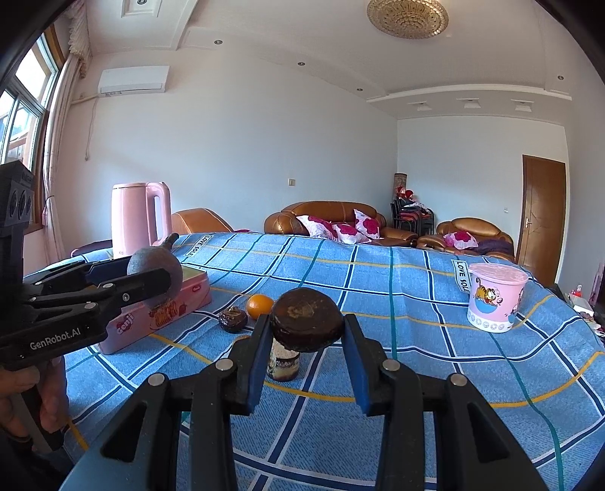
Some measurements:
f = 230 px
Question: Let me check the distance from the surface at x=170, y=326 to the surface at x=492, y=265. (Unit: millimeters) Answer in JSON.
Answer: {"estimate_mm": 483}

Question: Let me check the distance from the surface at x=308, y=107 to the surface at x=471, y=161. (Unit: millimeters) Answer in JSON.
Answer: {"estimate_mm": 2895}

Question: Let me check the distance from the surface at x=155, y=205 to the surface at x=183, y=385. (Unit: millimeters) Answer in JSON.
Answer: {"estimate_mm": 603}

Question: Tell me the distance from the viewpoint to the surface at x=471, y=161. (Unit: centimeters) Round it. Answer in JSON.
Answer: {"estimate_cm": 301}

